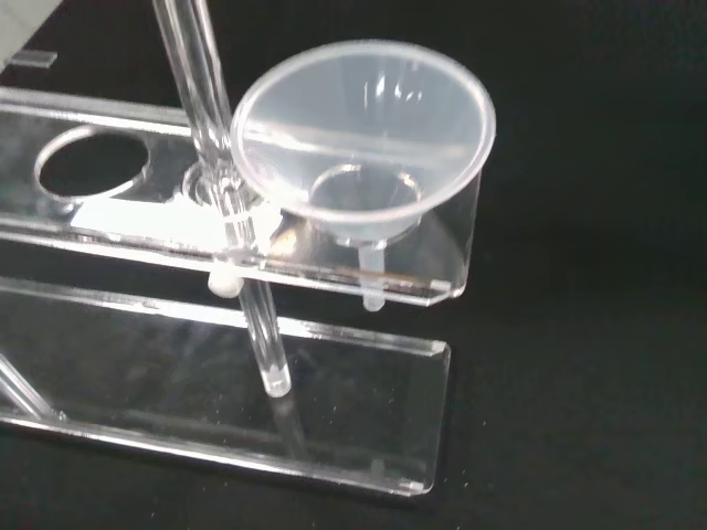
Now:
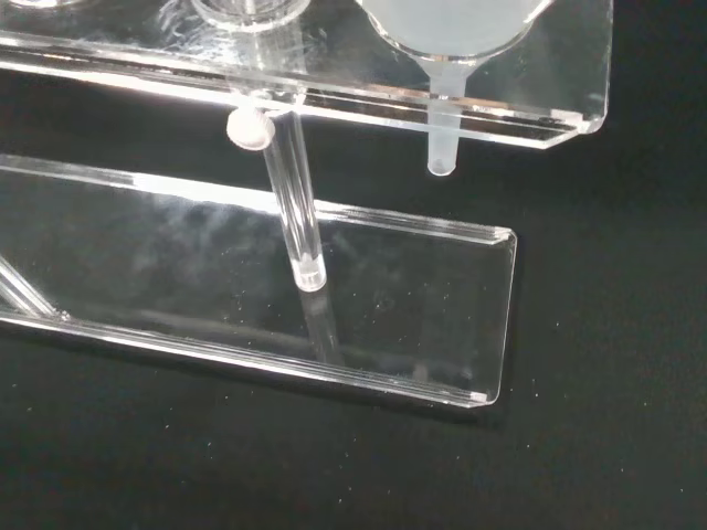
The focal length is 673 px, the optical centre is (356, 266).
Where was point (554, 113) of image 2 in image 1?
[433, 282]
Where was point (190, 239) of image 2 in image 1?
[176, 352]
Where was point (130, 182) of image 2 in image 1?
[126, 304]
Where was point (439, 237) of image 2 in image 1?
[386, 350]
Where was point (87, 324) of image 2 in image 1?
[83, 424]
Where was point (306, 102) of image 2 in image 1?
[265, 269]
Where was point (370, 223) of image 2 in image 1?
[329, 338]
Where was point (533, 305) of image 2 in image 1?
[463, 406]
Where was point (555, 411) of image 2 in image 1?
[480, 498]
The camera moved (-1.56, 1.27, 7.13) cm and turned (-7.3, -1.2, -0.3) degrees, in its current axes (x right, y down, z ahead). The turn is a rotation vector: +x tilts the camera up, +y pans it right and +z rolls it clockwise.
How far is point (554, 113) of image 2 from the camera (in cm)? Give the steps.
Match in image 1: (433, 282)
Lens distortion: small
Without the rotation = (433, 282) rotated by (7.3, 1.2, 0.3) degrees = (448, 196)
Parallax in x = 448 − 554 = -106 px
Pixels from centre = 448 − 356 = 92 px
Depth = (focal length × move right − pixels from centre × move ahead) ÷ parallax = (673 × (-1.56) − 92 × 7.13) ÷ (-106) = (-1049.88 − 655.96) ÷ (-106) = -1705.84 ÷ (-106) = 16.1 cm
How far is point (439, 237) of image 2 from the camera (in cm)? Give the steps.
Match in image 1: (386, 350)
Lens distortion: small
Without the rotation = (386, 350) rotated by (7.3, 1.2, 0.3) degrees = (400, 264)
Parallax in x = 400 − 439 = -39 px
Pixels from centre = 400 − 356 = 44 px
Depth = (focal length × move right − pixels from centre × move ahead) ÷ parallax = (673 × (-1.56) − 44 × 7.13) ÷ (-39) = (-1049.88 − 313.72) ÷ (-39) = -1363.6 ÷ (-39) = 35.0 cm
